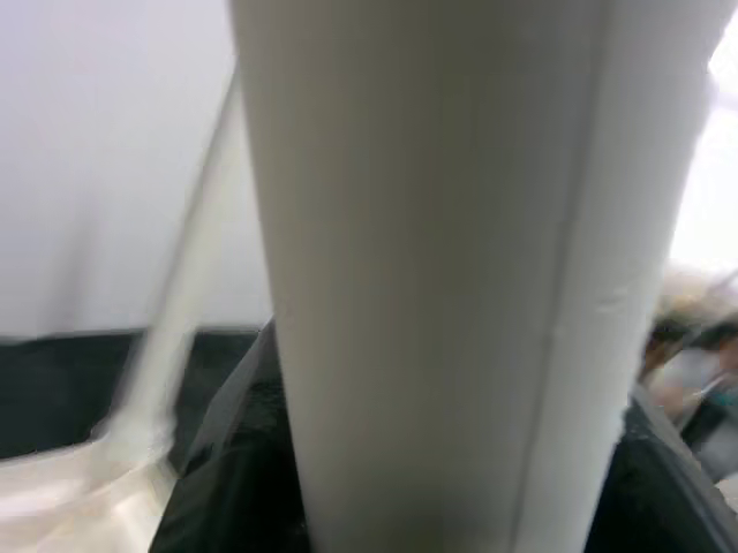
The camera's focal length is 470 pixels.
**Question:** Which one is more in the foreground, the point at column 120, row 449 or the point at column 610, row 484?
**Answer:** The point at column 610, row 484

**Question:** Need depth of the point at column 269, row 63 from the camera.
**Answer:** About 50 mm

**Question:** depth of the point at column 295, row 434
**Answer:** About 63 mm

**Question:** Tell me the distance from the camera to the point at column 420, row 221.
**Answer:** About 50 mm

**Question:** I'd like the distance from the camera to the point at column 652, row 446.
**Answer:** About 68 mm

